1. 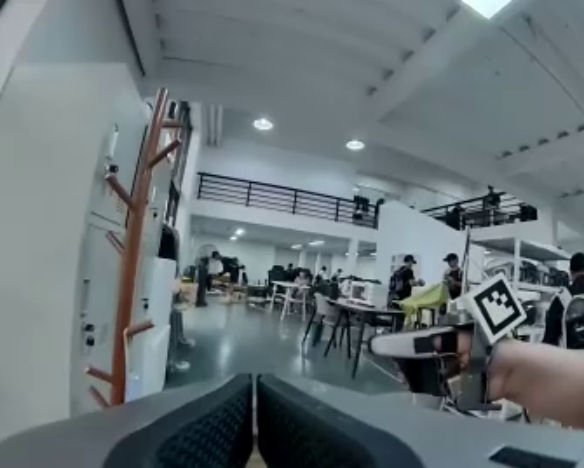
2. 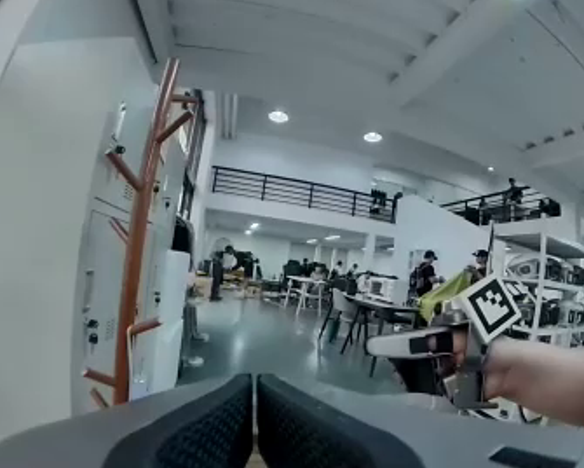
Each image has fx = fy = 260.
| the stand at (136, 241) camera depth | 0.46 m |
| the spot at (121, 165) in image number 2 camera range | 0.41 m |
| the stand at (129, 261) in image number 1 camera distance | 0.51 m |
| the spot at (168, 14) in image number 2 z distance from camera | 1.48 m |
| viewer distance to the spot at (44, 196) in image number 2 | 0.47 m |
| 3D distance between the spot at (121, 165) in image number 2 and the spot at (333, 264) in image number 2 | 5.02 m |
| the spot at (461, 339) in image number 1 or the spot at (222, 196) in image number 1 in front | The spot at (461, 339) in image number 1 |
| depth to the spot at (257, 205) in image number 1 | 4.93 m |
